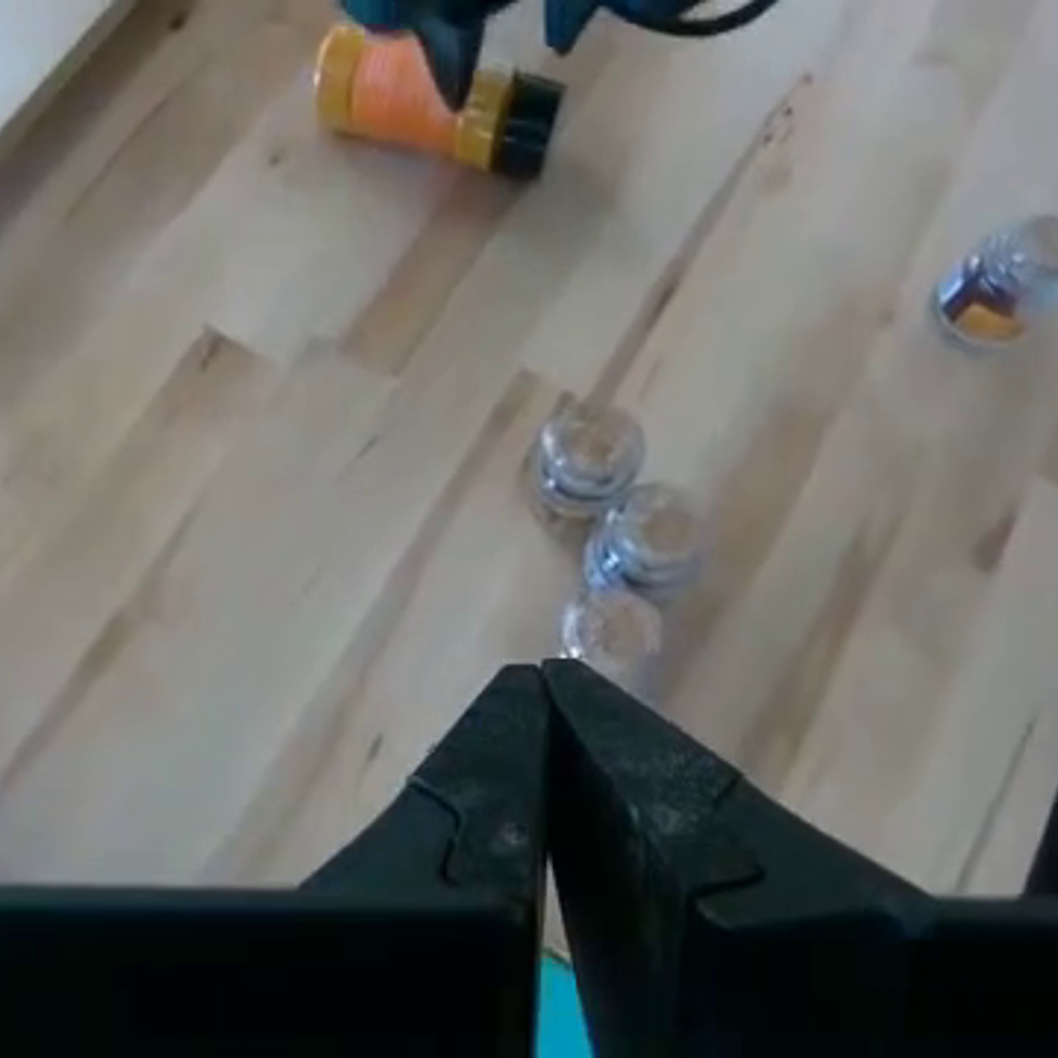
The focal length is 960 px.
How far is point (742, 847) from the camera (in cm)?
6.3
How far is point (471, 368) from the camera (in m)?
0.425
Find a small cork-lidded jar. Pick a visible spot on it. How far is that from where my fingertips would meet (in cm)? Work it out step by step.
Where the fingertips would meet: pixel (529, 702), depth ≈ 11.0 cm
Small cork-lidded jar: pixel (648, 539), depth ≈ 34.7 cm
Ahead = object depth - fingertip depth = 34.7 - 11.0 = 23.7 cm
Right of the fingertips ≈ 6.5 cm
Down from the fingertips ≈ -1.8 cm
Total distance = √(ahead² + right² + down²) = √(23.7² + 6.5² + (-1.8)²) = 24.6 cm
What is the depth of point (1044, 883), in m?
0.366
